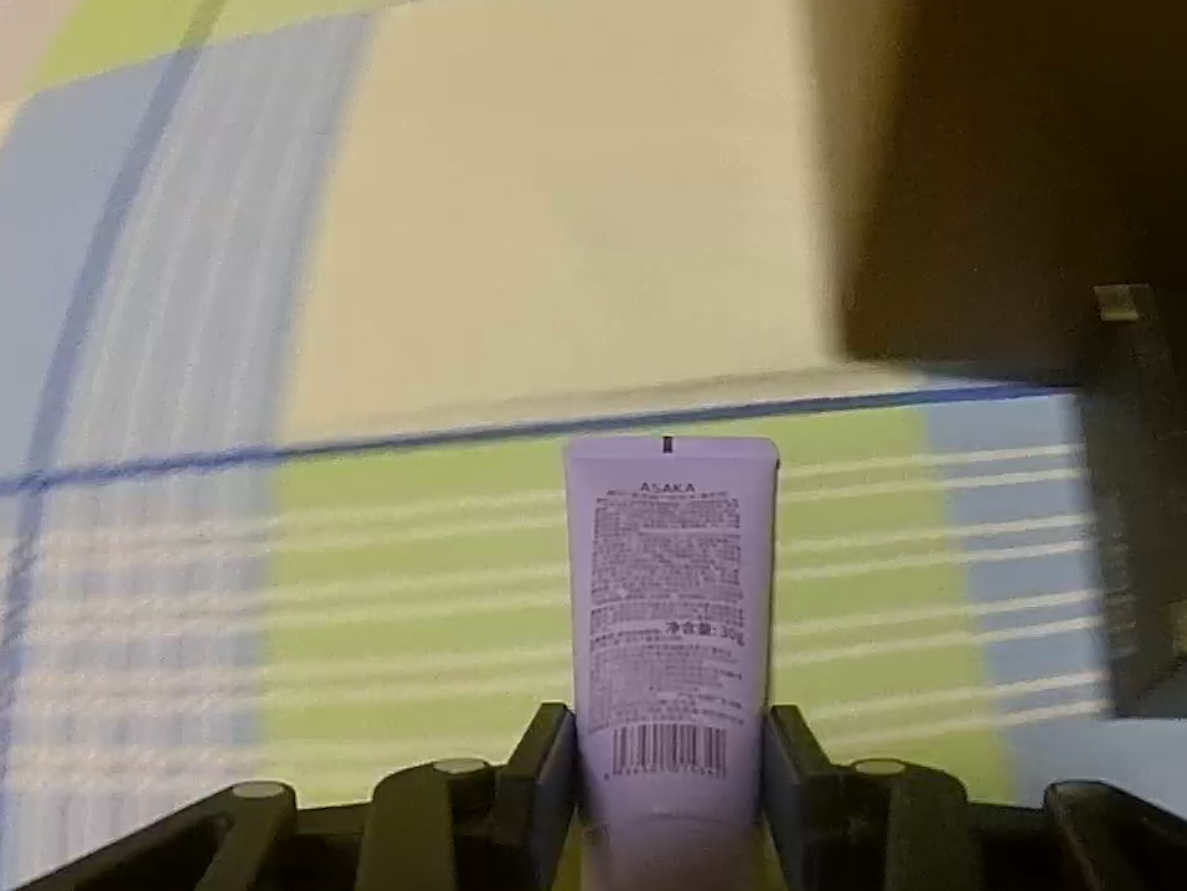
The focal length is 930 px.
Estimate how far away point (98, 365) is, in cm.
21.1
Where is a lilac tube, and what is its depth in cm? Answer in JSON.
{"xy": [670, 585], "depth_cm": 12.9}
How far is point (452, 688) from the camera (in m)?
0.18
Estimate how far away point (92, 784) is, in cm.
16.7
